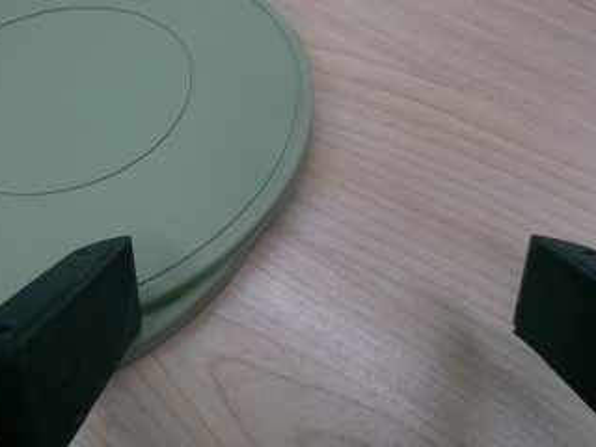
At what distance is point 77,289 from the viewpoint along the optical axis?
0.213 feet

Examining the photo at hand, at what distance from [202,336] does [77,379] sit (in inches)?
1.74

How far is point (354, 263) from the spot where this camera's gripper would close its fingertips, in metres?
0.014

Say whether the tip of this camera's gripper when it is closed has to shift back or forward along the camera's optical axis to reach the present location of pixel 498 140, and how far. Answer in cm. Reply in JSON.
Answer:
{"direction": "forward", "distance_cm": 3.3}

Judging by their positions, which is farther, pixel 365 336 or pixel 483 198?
pixel 483 198

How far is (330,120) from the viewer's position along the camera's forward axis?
0.147m

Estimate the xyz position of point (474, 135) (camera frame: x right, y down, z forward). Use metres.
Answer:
(0.063, -0.032, 0.147)

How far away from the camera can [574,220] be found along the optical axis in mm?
131

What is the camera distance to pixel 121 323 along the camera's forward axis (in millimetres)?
77

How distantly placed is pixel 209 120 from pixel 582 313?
9.4 cm

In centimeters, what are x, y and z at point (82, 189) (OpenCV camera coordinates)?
(-5.3, -0.8, 9.8)

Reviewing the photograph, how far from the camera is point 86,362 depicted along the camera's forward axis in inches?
2.68

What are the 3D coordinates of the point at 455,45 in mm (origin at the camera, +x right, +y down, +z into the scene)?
(66, -75, 170)

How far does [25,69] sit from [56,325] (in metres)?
0.096

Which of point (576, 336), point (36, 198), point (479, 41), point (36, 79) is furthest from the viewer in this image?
point (479, 41)

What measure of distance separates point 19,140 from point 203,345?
7.2 centimetres

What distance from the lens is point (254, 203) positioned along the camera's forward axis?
99 millimetres

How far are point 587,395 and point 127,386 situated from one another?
0.099 m

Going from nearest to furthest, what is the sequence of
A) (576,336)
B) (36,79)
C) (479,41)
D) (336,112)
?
(576,336)
(36,79)
(336,112)
(479,41)

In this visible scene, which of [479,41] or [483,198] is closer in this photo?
[483,198]

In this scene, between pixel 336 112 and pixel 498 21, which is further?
pixel 498 21

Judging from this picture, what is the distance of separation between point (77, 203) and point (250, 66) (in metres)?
0.066

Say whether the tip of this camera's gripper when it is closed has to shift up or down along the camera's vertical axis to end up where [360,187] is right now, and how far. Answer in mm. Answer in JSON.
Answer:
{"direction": "up", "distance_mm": 18}

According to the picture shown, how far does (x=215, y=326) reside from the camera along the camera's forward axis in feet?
0.360

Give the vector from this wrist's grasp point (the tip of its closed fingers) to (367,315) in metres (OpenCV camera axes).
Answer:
(0.012, 0.019, 0.001)

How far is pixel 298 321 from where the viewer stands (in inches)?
4.39

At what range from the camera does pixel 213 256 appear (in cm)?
9.5
